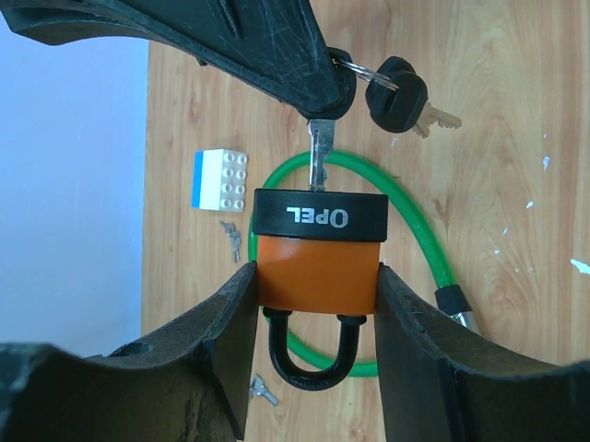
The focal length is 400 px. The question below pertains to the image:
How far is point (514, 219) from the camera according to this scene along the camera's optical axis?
23.5 cm

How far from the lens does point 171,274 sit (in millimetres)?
564

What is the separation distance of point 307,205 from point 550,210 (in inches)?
6.87

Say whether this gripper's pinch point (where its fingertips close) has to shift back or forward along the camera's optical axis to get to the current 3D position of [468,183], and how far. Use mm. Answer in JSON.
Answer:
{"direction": "forward", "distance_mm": 109}

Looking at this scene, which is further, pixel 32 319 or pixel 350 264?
pixel 32 319

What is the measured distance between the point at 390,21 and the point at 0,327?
59.2cm

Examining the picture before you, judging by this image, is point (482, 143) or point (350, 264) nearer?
point (350, 264)

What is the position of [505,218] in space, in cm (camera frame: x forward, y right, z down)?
(23.9, 13.2, -0.1)

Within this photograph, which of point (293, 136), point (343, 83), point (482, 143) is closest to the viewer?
point (343, 83)

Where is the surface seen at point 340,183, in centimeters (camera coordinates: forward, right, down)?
(34.1, 4.0, -3.2)

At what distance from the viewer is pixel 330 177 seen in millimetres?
350

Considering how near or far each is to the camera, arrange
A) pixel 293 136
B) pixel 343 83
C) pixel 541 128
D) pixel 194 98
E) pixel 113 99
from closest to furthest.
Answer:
1. pixel 343 83
2. pixel 541 128
3. pixel 293 136
4. pixel 194 98
5. pixel 113 99

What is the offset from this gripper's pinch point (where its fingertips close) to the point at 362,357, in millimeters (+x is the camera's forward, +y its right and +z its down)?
(168, 46, 91)

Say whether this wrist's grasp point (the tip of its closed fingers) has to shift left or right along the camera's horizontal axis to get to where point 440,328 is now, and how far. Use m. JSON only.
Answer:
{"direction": "right", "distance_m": 0.023}

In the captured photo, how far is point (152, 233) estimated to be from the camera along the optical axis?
24.10 inches

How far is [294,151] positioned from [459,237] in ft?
0.60

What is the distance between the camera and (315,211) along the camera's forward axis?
12.3 centimetres

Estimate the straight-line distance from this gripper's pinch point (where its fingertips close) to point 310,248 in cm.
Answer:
2.4

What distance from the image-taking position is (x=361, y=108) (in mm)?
327

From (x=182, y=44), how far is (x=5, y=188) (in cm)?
54.4

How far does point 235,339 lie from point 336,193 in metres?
0.05

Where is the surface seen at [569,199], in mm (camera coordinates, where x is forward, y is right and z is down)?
(214, 155, -12)

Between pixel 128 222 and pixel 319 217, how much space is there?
58.7 centimetres

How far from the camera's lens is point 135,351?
0.07 metres

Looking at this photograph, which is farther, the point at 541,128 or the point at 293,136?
the point at 293,136

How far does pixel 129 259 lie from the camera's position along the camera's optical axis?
0.65 metres

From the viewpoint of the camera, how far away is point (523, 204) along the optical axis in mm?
232
